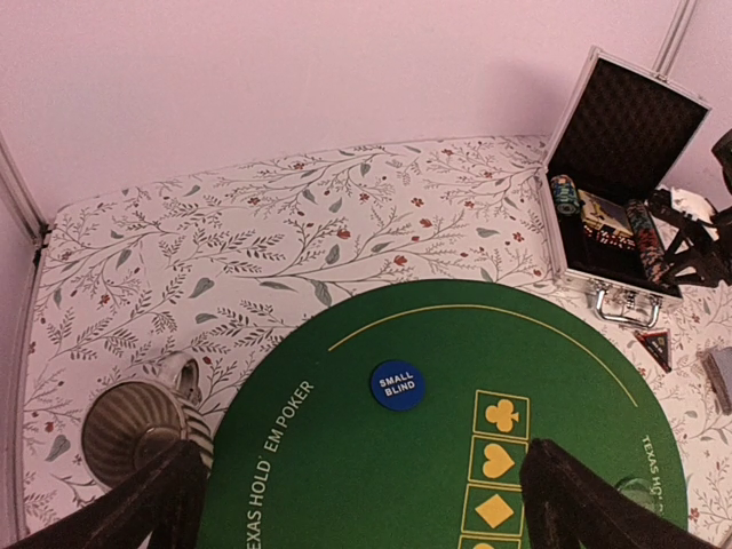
[request] Claim one: the blue disc sits left of the cup. Claim two: the blue disc sits right of the cup. Which claim is false, the first claim or the second claim?
A) the second claim
B) the first claim
[reply] B
[request] Looking from the camera, on which side of the blue disc would you find the cup, left or right?
A) left
B) right
[reply] A
